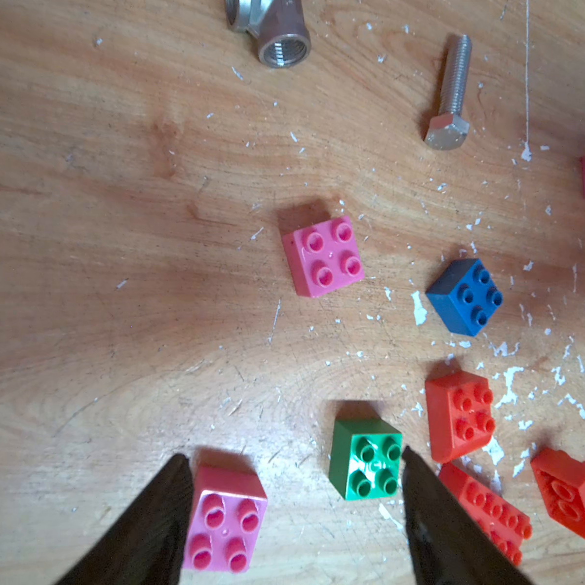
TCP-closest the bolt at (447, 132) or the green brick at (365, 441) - The green brick.
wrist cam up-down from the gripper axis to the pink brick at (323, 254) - Up by 0.03 m.
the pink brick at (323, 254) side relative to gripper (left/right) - Right.
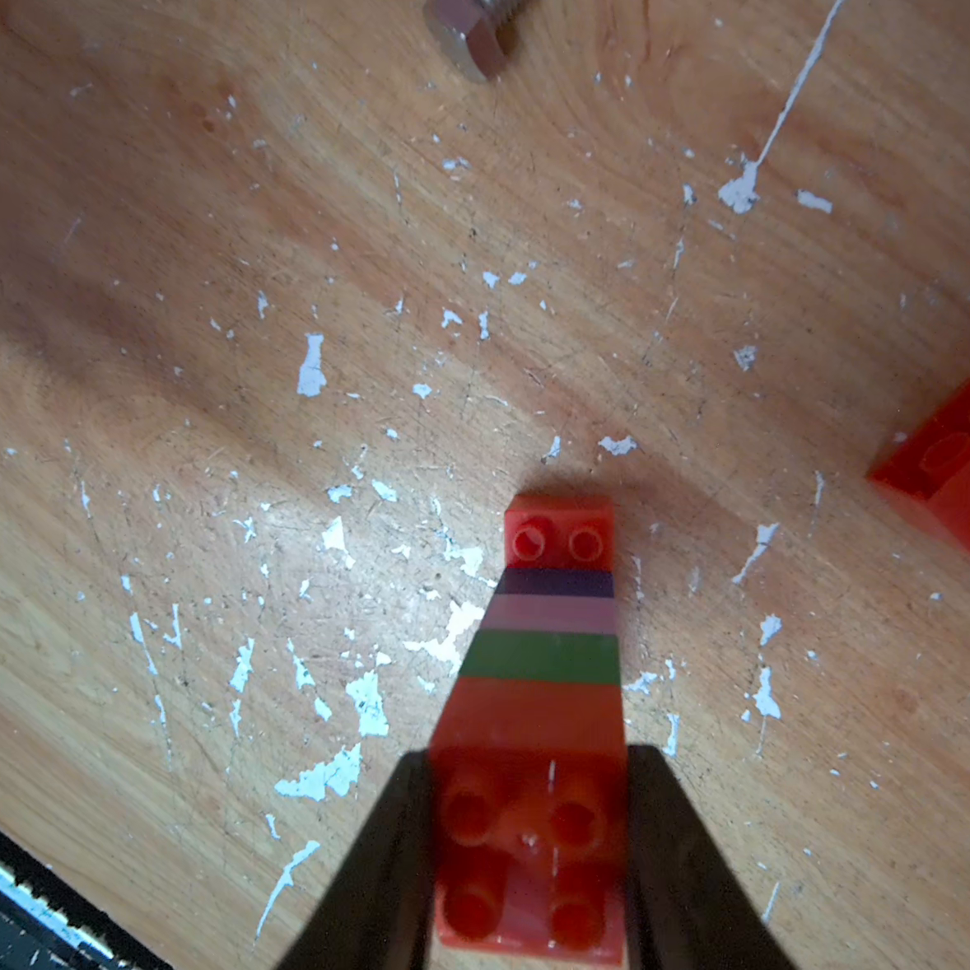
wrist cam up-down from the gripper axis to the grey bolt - Up by 0.12 m.
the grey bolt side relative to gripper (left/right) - Left.
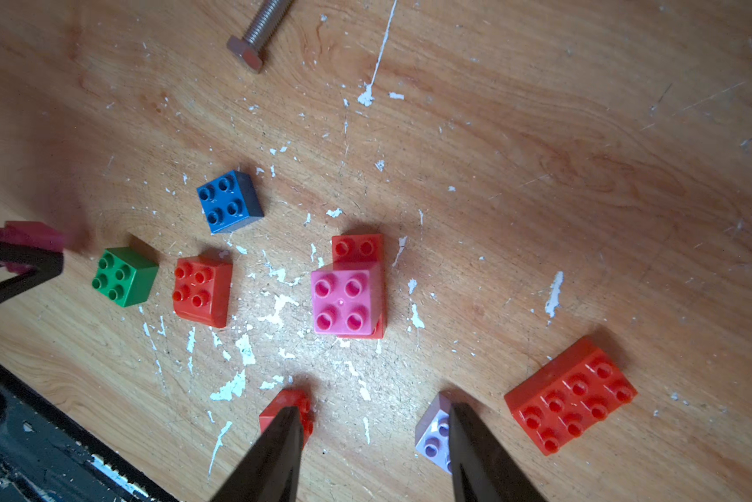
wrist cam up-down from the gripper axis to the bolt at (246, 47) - Up by 0.12 m.
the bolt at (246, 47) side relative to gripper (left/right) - Left.
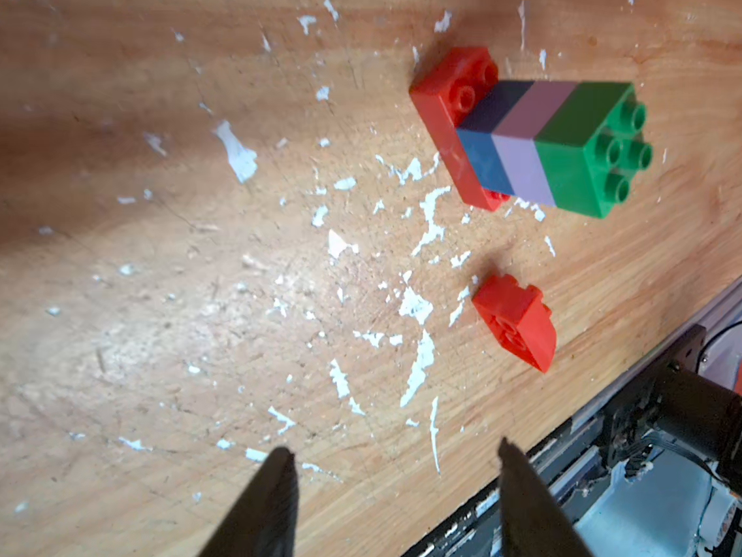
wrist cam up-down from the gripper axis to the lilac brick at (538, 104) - Up by 0.05 m.
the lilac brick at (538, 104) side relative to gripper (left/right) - Right.
